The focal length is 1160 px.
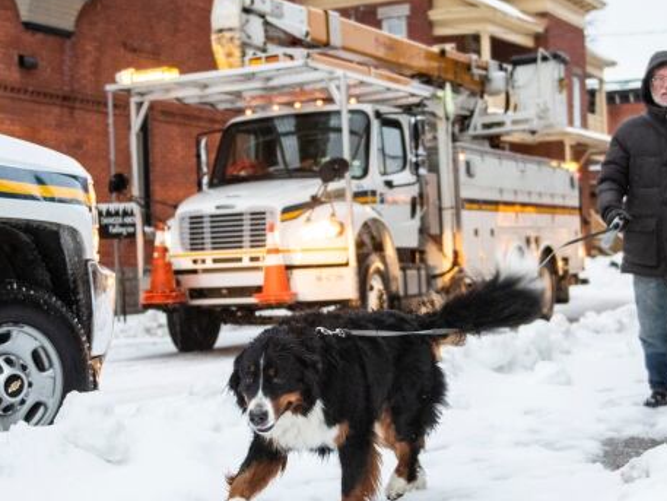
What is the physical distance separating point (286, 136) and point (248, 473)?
8662mm

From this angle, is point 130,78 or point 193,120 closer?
point 130,78

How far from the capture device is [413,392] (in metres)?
5.12

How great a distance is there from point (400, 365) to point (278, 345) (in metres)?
0.90

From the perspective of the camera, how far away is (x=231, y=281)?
1197cm

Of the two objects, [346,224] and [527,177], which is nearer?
[346,224]

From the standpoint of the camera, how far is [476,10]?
34650 millimetres

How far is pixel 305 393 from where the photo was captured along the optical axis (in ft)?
14.2

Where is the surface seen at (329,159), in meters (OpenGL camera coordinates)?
(-0.04, 0.91, -11.57)

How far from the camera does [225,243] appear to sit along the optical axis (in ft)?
39.3

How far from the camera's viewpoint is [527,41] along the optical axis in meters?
37.8

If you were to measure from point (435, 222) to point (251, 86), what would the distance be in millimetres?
2928

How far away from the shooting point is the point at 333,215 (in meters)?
11.7

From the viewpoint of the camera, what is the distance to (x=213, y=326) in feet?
42.3

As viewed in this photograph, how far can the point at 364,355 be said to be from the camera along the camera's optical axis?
15.5 feet

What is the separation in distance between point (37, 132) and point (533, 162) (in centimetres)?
743

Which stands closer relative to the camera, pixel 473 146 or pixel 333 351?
pixel 333 351

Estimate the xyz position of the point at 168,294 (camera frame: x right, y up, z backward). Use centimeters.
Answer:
(-172, -46, -1202)

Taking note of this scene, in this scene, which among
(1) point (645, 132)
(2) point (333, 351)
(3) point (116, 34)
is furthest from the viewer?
(3) point (116, 34)

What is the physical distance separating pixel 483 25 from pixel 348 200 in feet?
79.5

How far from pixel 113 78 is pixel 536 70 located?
679 cm

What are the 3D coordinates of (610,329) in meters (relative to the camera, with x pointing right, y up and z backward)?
(2.93, -0.83, -12.36)

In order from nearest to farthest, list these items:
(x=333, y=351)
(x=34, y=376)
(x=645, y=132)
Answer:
(x=333, y=351), (x=34, y=376), (x=645, y=132)
